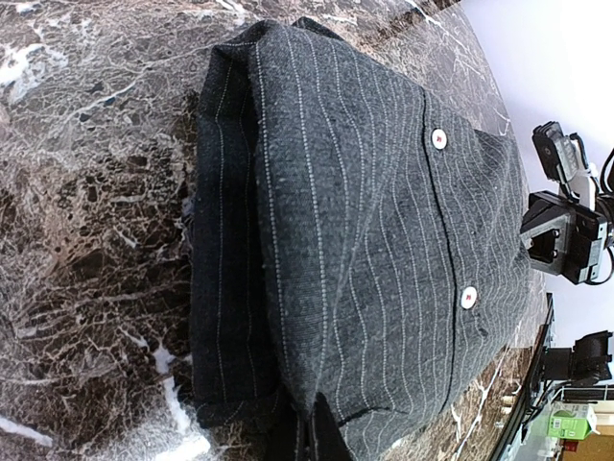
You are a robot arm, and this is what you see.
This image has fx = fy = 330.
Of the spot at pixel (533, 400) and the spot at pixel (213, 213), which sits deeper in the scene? the spot at pixel (533, 400)
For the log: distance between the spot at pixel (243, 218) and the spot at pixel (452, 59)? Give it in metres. 0.399 m
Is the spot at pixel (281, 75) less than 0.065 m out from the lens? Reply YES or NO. NO
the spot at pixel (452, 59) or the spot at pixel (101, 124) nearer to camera the spot at pixel (101, 124)
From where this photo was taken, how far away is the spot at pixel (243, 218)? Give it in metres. 0.128 m
